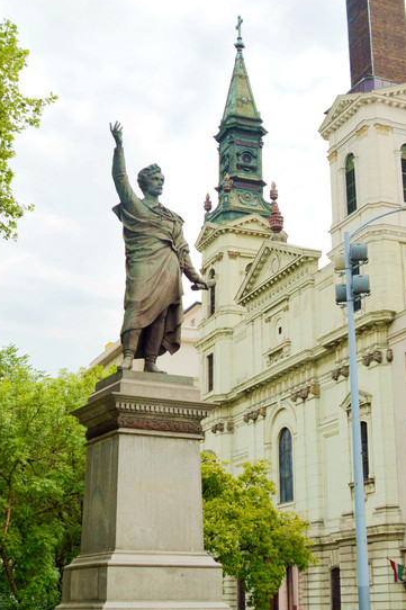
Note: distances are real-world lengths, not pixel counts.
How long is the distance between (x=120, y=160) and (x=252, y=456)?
4827 cm

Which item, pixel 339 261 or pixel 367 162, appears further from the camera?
pixel 367 162

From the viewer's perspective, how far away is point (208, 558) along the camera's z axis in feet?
47.3

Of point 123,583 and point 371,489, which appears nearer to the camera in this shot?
point 123,583

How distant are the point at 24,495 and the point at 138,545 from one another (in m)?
18.2

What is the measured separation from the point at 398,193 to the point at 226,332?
2109 centimetres

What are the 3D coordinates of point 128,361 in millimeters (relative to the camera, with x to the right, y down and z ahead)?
(-1172, 896, 15544)

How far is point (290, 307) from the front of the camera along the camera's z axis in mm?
58698

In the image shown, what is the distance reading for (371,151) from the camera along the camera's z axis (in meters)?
51.4

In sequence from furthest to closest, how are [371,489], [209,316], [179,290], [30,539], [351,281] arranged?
[209,316]
[371,489]
[30,539]
[351,281]
[179,290]

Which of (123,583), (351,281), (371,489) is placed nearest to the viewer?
(123,583)

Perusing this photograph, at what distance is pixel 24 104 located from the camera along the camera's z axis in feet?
67.2

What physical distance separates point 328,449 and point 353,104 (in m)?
19.1

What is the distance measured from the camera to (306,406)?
55519 millimetres

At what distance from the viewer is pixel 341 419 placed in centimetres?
5135

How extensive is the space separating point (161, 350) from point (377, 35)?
4401cm

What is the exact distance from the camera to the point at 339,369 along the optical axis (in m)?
51.6

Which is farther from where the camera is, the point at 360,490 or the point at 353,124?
the point at 353,124

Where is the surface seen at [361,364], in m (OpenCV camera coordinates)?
(8.03, 2.98, 48.82)

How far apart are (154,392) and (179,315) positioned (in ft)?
6.69

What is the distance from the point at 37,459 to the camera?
3151 cm

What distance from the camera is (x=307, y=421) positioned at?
5518cm

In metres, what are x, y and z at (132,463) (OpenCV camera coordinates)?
(-1.02, 2.30, 14.35)
